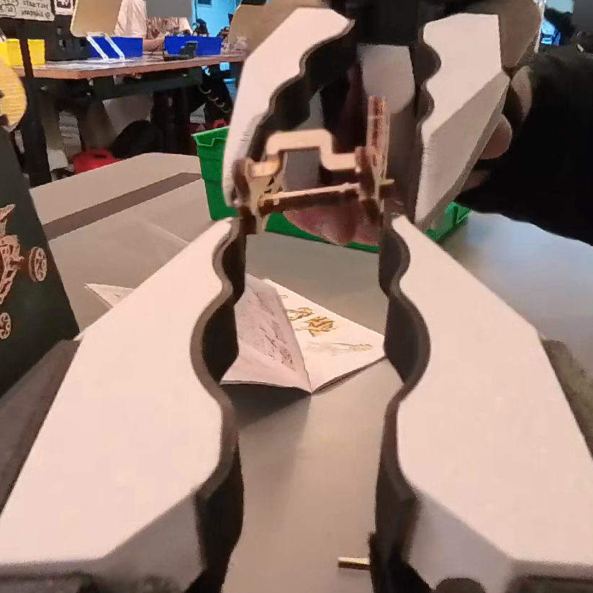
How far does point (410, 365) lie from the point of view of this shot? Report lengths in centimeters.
around 10.2 cm
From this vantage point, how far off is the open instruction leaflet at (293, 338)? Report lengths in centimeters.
around 35.2 cm
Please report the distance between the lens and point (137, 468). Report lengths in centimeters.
around 7.4 cm
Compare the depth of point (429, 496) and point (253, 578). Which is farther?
point (253, 578)
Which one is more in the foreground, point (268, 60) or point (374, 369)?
point (268, 60)
